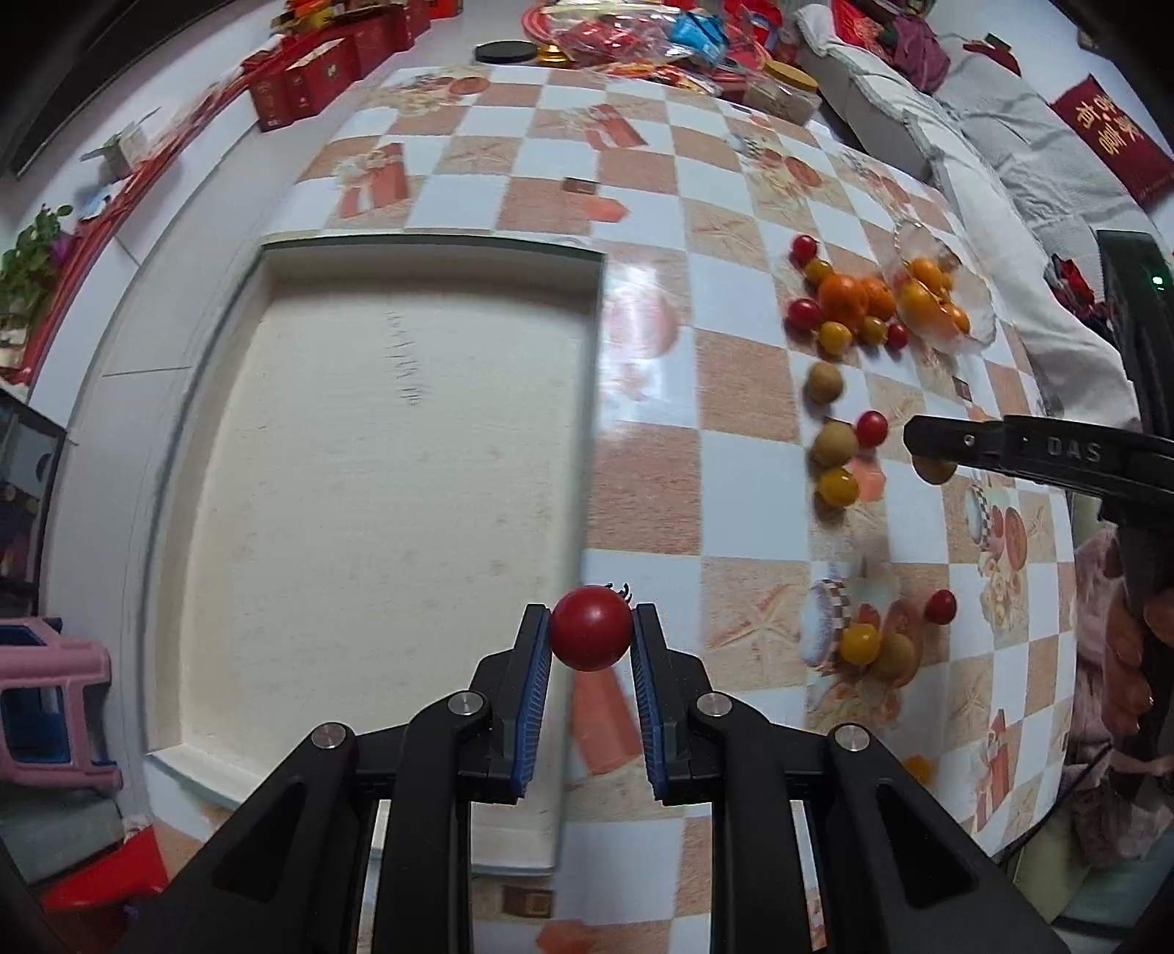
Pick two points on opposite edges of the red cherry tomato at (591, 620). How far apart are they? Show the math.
Real size ≈ 2.3 cm
Edge pixels: (591, 585), (591, 670)
Size in the image = 670 - 585 = 85 px
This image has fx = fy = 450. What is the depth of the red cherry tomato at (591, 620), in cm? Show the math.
Distance = focal length * real size / size in the image = 450 * 2.3 / 85 = 12.2 cm
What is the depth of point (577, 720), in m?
0.19
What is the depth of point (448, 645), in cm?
18.3
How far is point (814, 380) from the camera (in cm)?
23.5
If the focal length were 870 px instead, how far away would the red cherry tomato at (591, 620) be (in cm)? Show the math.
Distance = focal length * real size / size in the image = 870 * 2.3 / 85 = 23.5 cm
